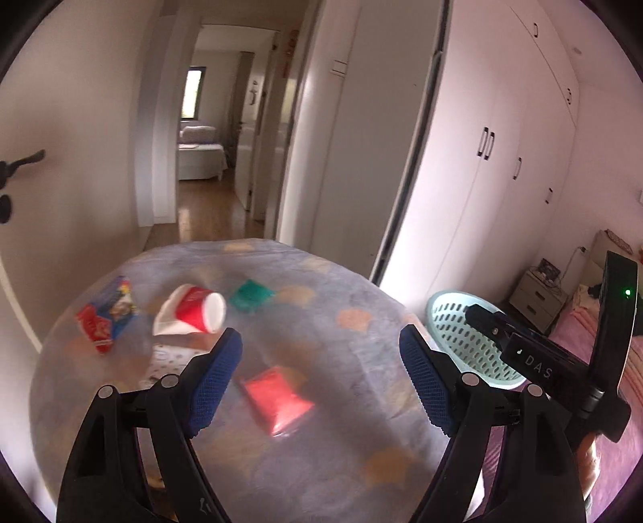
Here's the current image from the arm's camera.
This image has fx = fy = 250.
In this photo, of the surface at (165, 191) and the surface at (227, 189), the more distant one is the surface at (227, 189).
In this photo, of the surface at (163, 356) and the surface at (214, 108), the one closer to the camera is the surface at (163, 356).
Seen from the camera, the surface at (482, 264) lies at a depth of 1.21 m.
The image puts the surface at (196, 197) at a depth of 2.73 m.
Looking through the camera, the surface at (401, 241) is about 0.79 m away.
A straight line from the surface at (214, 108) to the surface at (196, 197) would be 2.67 m long.
